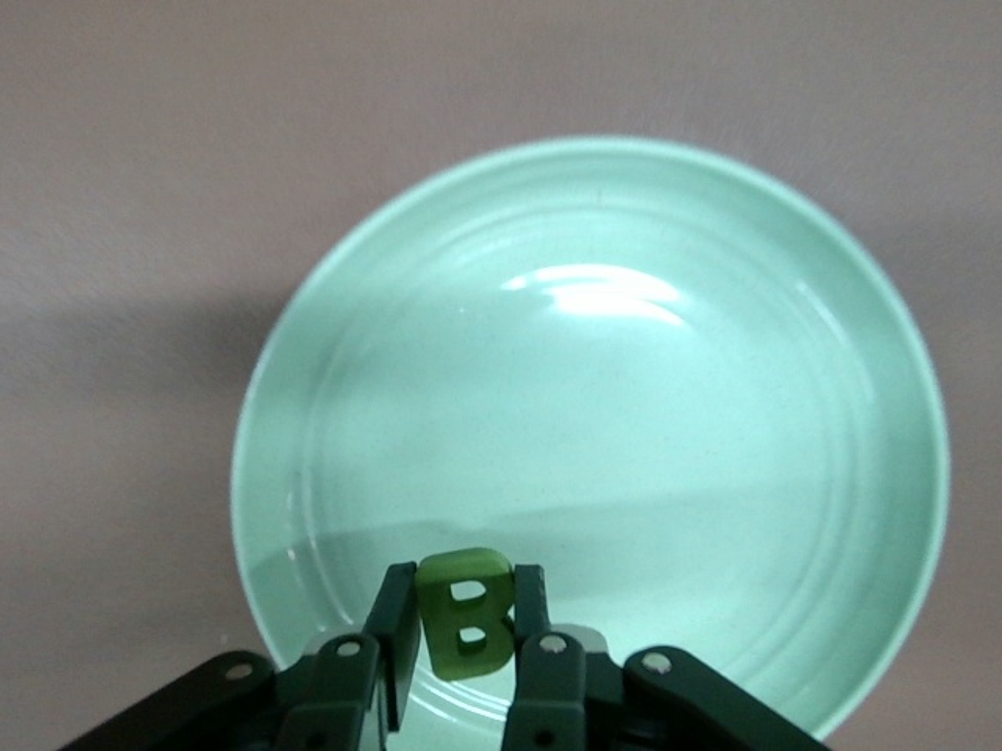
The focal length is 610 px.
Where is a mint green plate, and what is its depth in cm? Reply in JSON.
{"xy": [606, 360], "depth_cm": 18.1}
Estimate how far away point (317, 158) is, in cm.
17.5
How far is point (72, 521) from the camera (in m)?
0.19
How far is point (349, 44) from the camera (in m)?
0.17
